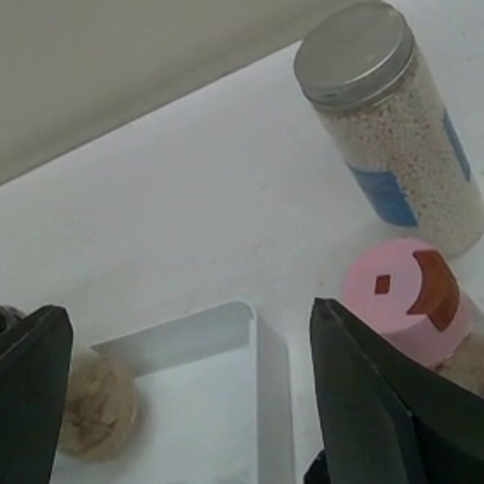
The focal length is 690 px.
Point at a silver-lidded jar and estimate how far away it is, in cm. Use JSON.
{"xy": [361, 70], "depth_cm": 30.9}
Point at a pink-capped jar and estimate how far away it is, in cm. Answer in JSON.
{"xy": [401, 288], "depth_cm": 28.2}
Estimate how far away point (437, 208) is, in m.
0.37
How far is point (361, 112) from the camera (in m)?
0.32
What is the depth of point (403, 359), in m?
0.11
